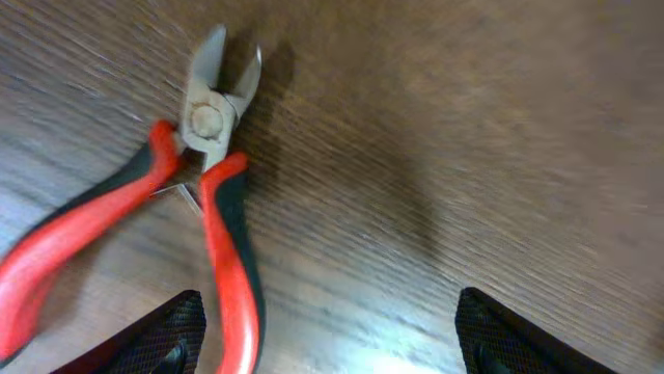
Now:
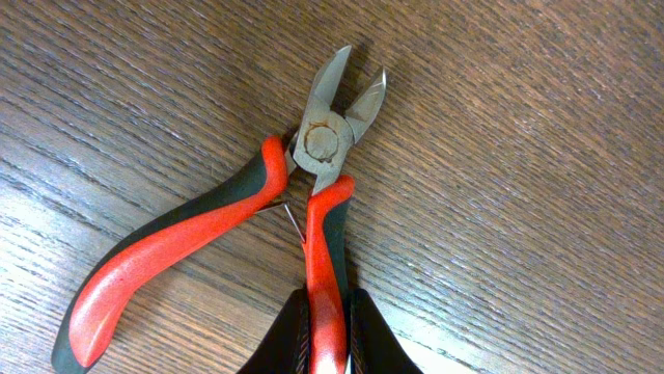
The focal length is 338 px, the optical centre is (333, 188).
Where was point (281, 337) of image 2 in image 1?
on the gripper
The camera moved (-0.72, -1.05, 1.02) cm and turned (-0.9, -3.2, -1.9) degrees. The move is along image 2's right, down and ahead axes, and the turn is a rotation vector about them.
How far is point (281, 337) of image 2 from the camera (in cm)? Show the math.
Match in image 1: it moves with the camera, so can't triangulate
Estimated depth ≈ 6.6 cm
